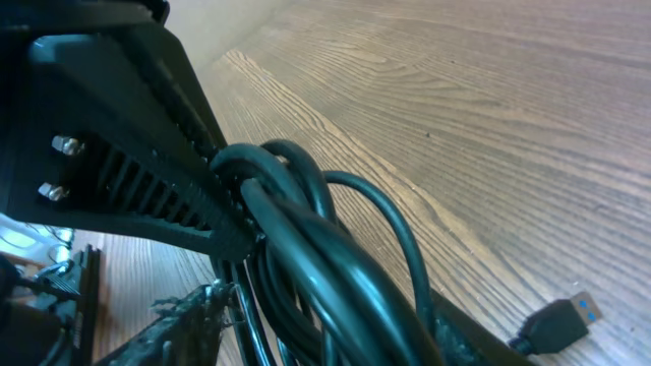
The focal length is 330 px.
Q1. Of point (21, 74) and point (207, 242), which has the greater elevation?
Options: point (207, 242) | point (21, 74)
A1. point (21, 74)

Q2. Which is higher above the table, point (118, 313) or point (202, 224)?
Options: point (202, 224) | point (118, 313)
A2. point (202, 224)

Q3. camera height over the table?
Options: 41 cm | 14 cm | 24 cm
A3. 24 cm

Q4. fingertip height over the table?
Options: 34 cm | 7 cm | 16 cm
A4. 16 cm

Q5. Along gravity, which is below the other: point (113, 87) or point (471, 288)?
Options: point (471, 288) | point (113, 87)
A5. point (471, 288)

